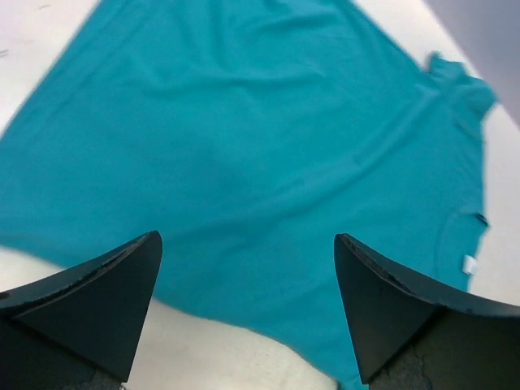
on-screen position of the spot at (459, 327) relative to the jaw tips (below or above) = Below.
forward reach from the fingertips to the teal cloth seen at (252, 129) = 171 millimeters.
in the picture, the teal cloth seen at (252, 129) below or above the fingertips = Above.
